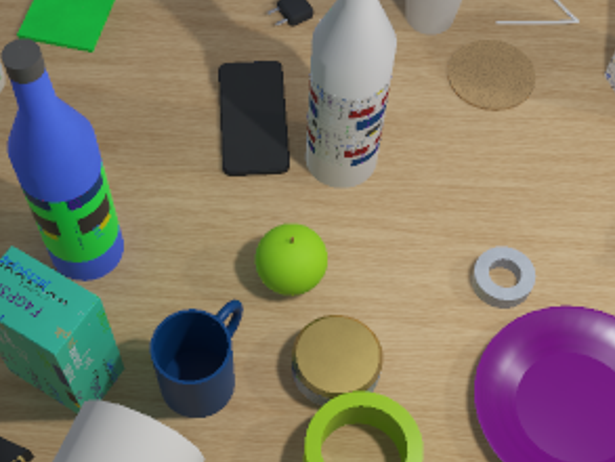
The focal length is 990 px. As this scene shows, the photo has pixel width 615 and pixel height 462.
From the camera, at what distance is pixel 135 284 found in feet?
3.240

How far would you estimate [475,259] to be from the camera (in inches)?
39.94

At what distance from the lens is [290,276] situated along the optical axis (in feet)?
3.079

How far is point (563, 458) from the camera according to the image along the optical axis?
908 millimetres

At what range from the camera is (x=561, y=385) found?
0.945m

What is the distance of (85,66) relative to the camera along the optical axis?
3.690 ft

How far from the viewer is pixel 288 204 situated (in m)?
1.040

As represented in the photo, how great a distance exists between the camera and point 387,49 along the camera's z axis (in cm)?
89.3

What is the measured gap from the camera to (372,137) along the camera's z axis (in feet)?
3.253
